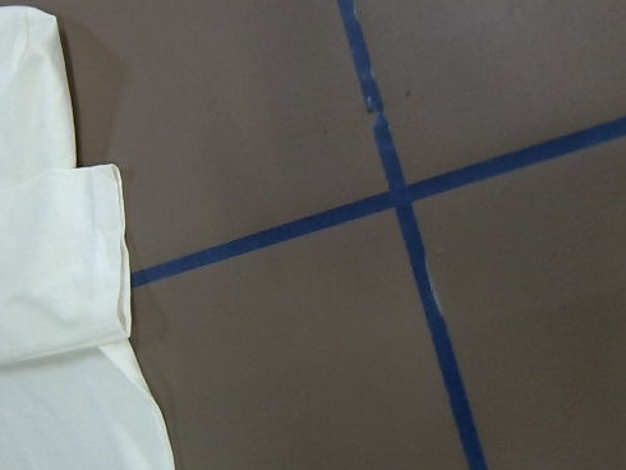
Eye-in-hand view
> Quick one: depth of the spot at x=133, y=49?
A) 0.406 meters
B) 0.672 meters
A
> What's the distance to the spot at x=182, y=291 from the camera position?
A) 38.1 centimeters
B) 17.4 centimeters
A
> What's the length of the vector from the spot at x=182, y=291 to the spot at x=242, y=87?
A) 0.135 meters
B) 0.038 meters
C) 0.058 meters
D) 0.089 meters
A
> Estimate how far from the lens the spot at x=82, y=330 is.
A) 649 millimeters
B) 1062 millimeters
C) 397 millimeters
C
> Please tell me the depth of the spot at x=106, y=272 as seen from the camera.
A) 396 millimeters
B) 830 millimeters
A
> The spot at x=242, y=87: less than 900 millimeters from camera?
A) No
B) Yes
B
